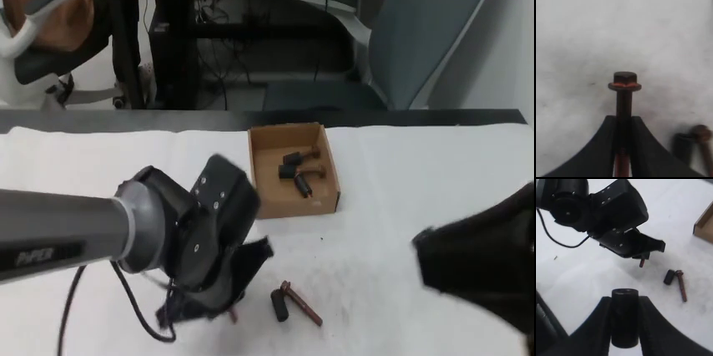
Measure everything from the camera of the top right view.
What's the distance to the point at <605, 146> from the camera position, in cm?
About 8.1 cm.

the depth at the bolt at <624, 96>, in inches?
About 4.1 in.

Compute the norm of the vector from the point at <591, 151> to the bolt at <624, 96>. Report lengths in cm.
About 3.7 cm.

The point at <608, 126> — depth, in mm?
About 99 mm.

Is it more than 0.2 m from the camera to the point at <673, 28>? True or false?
False.

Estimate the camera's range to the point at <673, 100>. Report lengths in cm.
About 17.0 cm.

